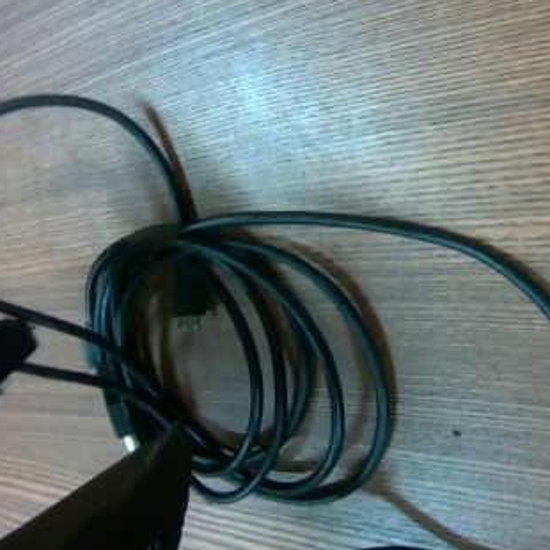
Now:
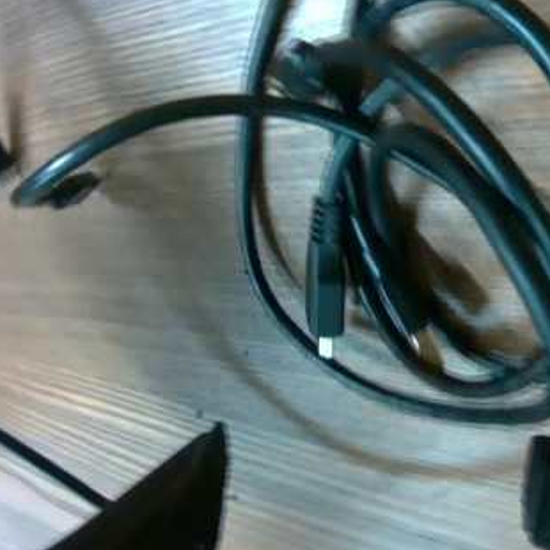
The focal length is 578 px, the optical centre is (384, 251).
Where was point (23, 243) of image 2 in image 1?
hidden
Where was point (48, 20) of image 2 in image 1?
[55, 190]
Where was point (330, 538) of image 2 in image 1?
out of view
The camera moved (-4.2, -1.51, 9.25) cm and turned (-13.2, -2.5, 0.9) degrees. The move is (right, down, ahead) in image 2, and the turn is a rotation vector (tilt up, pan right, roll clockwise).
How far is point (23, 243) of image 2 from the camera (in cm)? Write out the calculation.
Same point in image 1: hidden, so can't triangulate
Estimated depth ≈ 29.4 cm
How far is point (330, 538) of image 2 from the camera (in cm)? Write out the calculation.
Same point in image 1: out of view, so can't triangulate
Estimated depth ≈ 25.3 cm
